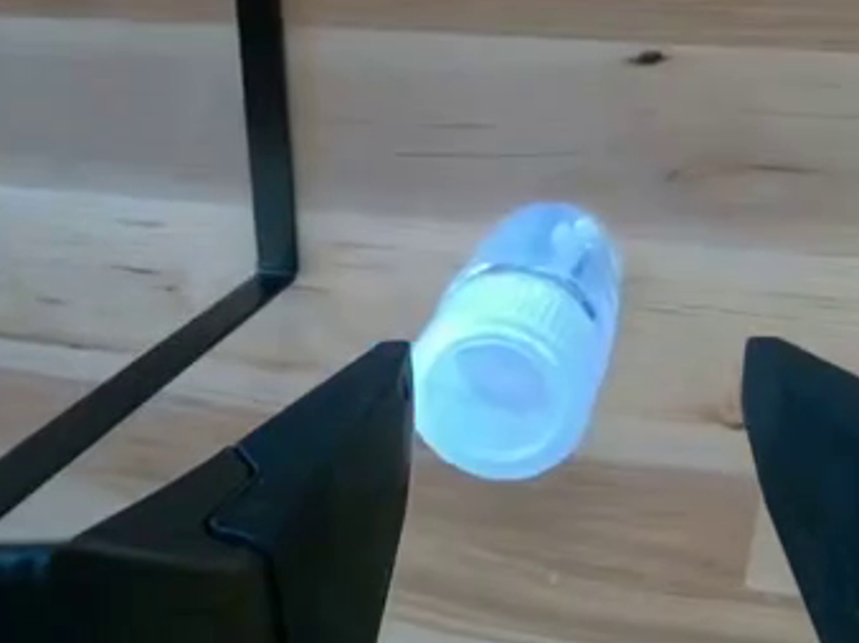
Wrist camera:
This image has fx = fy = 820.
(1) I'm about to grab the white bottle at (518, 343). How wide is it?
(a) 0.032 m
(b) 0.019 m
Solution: a
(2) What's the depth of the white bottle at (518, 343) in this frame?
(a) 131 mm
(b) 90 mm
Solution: a
